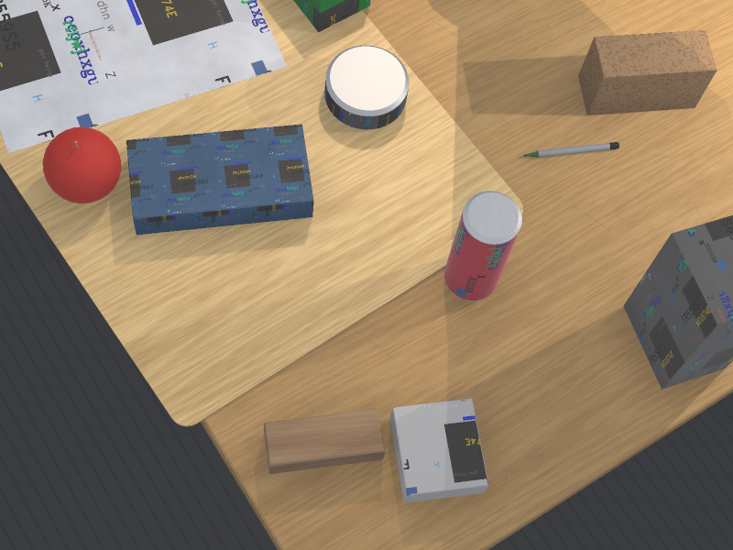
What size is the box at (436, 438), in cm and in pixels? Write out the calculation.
Actual size ~ 8.6 cm
Endpoints: (431, 403), (446, 497)
Apparent size = sqrt((446 - 431)**2 + (497 - 403)**2) = 95 px
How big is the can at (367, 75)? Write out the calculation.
Actual size ~ 8.7 cm
Endpoints: (361, 128), (371, 46)
Apparent size = sqrt((371 - 361)**2 + (128 - 46)**2) = 83 px
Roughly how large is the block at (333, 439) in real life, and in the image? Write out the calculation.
Actual size ~ 10.5 cm
Endpoints: (266, 448), (382, 433)
Apparent size = sqrt((382 - 266)**2 + (448 - 433)**2) = 117 px
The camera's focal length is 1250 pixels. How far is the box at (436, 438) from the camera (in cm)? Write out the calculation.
Distance from the camera = focal length * actual size / apparent size = 1250 * 8.6 / 95 = 113.2 cm
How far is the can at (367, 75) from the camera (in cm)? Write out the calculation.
Distance from the camera = focal length * actual size / apparent size = 1250 * 8.7 / 83 = 131.0 cm
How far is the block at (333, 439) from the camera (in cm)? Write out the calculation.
Distance from the camera = focal length * actual size / apparent size = 1250 * 10.5 / 117 = 112.2 cm
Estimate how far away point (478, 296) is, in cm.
120.0
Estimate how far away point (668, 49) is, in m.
1.269
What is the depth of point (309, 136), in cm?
127.7
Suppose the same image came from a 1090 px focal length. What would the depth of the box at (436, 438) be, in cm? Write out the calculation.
Distance from the camera = focal length * actual size / apparent size = 1090 * 8.6 / 95 = 98.7 cm
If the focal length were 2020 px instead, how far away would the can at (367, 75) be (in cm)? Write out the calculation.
Distance from the camera = focal length * actual size / apparent size = 2020 * 8.7 / 83 = 211.7 cm
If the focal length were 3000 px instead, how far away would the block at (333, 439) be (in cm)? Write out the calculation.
Distance from the camera = focal length * actual size / apparent size = 3000 * 10.5 / 117 = 269.2 cm
